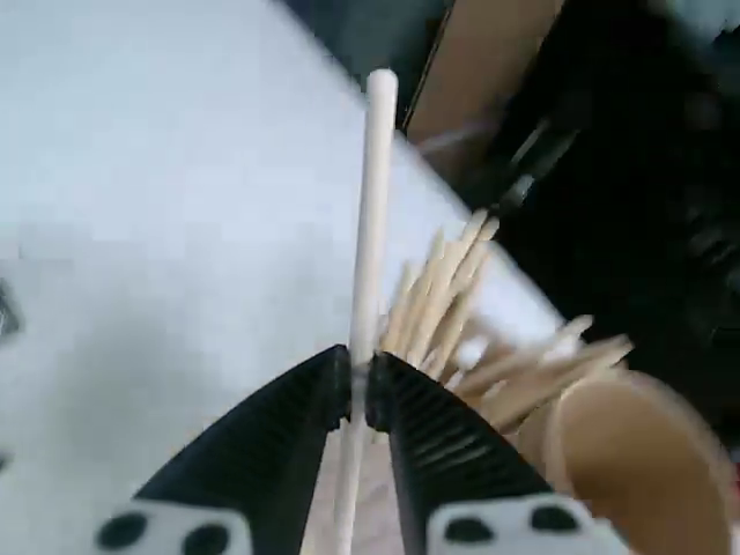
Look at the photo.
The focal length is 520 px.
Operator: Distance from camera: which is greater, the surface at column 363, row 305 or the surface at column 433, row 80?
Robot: the surface at column 433, row 80
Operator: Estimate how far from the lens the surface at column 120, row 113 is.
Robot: about 41.2 cm
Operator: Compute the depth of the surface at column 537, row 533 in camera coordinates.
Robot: about 7.5 cm
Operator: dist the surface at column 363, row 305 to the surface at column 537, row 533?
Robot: about 7.2 cm
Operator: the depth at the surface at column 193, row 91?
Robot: about 45.3 cm
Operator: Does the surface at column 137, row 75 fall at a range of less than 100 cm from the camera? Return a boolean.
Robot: true
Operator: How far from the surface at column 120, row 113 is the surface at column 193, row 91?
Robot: about 6.7 cm
